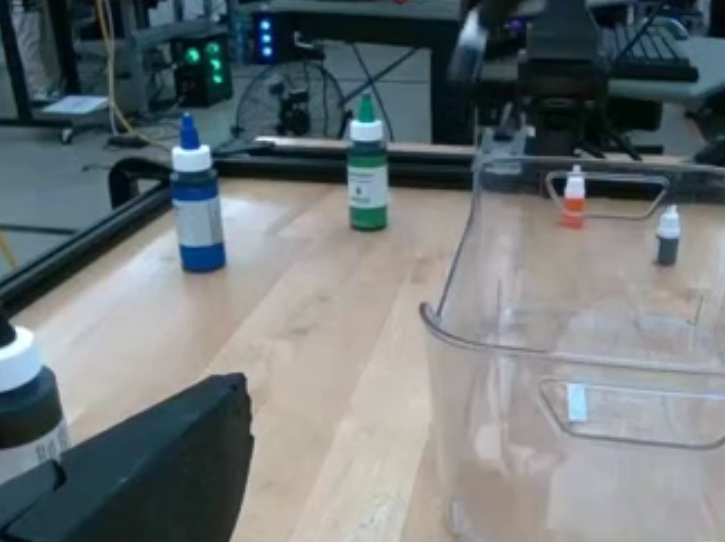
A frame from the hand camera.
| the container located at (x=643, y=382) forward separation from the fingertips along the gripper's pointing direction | 0.126 m |
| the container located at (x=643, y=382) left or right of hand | Right |
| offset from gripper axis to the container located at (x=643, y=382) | 0.062 m right; 0.071 m down |
